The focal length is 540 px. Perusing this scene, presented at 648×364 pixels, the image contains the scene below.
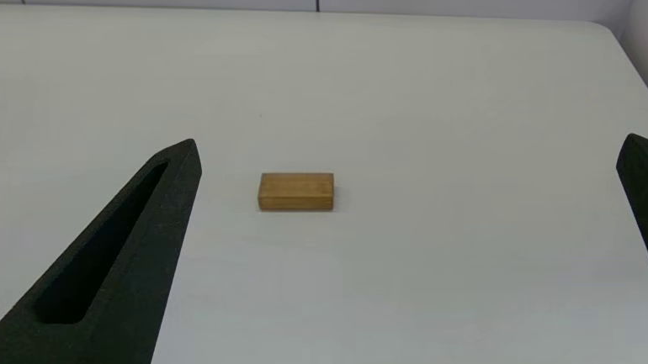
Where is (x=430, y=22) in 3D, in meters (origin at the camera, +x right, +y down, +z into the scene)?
(0.122, -0.182, 0.609)

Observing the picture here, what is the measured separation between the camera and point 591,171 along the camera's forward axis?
42.1cm

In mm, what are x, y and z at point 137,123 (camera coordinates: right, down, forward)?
(-161, -51, 484)

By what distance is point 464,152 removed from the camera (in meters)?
0.44

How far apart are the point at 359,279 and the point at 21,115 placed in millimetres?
349

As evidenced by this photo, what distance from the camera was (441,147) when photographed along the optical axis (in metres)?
0.45

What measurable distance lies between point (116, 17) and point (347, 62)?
28.6 centimetres

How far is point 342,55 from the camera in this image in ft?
1.84

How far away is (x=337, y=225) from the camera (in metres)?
0.39

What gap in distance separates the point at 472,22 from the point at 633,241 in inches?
13.07

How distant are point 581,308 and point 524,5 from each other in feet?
1.30

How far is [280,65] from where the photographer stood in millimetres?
547

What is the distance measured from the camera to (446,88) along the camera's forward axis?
51.1 cm

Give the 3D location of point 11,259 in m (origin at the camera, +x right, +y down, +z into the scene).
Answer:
(-0.208, 0.052, 0.374)

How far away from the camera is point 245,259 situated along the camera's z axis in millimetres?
367

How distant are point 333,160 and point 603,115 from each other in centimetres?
25.1

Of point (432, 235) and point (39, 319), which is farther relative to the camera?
point (432, 235)

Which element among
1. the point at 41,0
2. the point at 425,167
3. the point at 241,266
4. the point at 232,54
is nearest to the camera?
the point at 241,266

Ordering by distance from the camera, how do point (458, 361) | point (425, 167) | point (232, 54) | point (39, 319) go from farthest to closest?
point (232, 54) > point (425, 167) > point (458, 361) > point (39, 319)

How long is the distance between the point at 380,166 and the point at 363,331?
0.495 ft

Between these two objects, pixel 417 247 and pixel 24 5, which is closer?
pixel 417 247

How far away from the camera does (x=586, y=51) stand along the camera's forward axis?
0.56 metres

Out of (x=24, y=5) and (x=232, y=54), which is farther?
(x=24, y=5)
